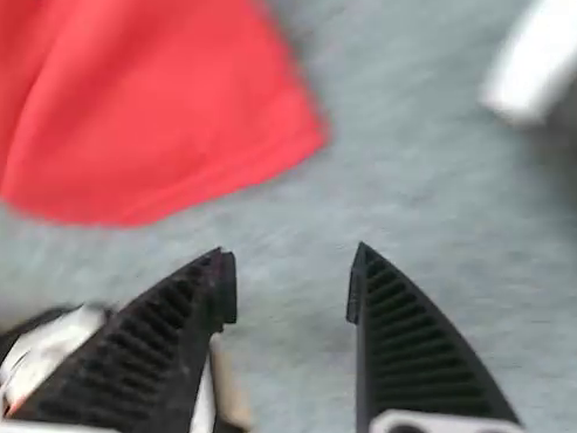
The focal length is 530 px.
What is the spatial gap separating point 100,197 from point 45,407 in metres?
0.15

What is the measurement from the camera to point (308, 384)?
271mm

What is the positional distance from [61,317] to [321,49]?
16.6cm

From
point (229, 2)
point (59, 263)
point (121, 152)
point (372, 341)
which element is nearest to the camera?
point (372, 341)

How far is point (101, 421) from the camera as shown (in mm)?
80

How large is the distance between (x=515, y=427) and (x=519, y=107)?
0.12 meters

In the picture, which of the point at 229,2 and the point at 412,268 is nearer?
the point at 229,2

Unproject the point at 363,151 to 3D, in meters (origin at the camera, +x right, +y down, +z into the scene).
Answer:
(0.029, -0.025, 0.208)

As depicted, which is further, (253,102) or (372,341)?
(253,102)

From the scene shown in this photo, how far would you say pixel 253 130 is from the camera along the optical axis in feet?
0.67

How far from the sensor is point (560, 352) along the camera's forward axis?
0.845ft

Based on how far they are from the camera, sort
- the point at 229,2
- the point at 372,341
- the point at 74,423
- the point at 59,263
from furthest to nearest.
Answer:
the point at 59,263 > the point at 229,2 > the point at 372,341 > the point at 74,423

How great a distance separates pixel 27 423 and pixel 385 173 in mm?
162

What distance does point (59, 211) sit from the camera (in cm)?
22.1

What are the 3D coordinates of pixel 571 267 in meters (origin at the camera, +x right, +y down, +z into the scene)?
(0.119, 0.021, 0.233)

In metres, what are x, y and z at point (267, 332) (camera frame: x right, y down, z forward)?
(-0.010, 0.055, 0.255)

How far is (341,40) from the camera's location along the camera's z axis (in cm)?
18.7

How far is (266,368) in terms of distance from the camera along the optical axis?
10.48 inches

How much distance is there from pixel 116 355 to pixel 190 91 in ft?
0.41

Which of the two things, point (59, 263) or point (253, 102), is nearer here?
point (253, 102)

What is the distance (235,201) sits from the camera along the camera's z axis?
8.67 inches

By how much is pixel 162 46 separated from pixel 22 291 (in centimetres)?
13.5

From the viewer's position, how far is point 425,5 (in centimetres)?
18.1
